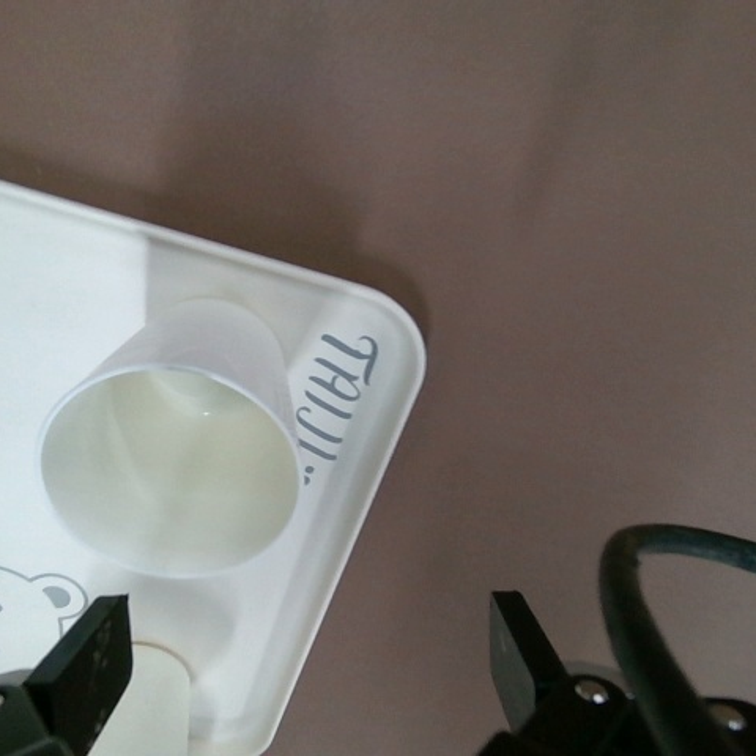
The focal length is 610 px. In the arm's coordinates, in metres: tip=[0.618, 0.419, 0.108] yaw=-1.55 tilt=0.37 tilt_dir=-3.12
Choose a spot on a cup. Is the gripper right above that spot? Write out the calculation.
Cup: at (214, 444)
Going straight down, the gripper lands at: (320, 403)
Gap right in the image ≈ -0.039 m
Gap up in the image ≈ 0.001 m
Image right, in the arm's axes = (cos(yaw), sin(yaw)) = (cos(-1.55), sin(-1.55)) = (0.021, -1.000)
Image up, in the arm's axes = (-sin(yaw), cos(yaw)) = (1.000, 0.021)
Move = gap right × image right + gap up × image up = -0.039 × (0.021, -1.000) + 0.001 × (1.000, 0.021) = (0.000, 0.039) m
Target = tip + move = (0.618, 0.419) + (0.000, 0.039) = (0.618, 0.458) m
Length of the move = √(0.000² + 0.039²) = 0.039 m
Lined up (within 0.02 m)? 0.039 ≥ 0.02, so no
